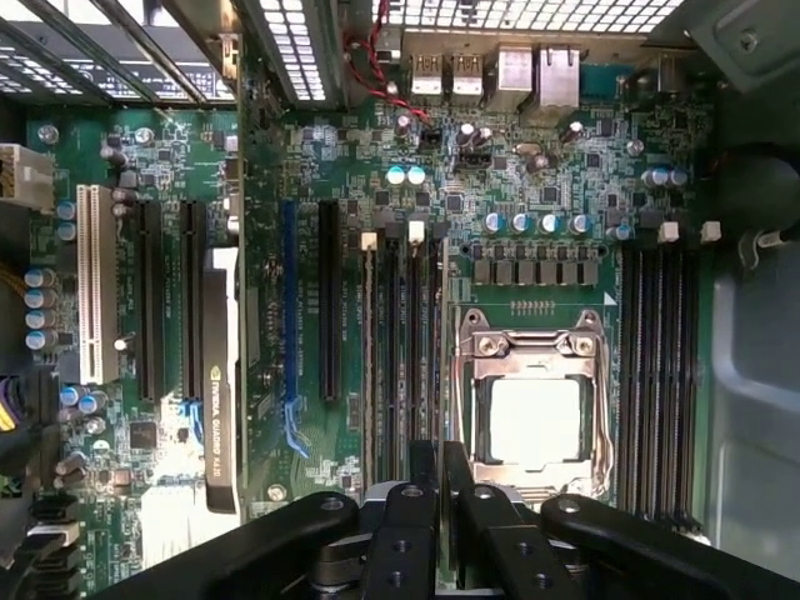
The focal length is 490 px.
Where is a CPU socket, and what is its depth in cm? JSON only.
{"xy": [531, 388], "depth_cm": 22.9}
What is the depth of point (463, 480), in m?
0.120
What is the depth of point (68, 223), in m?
0.212
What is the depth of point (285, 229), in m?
0.218
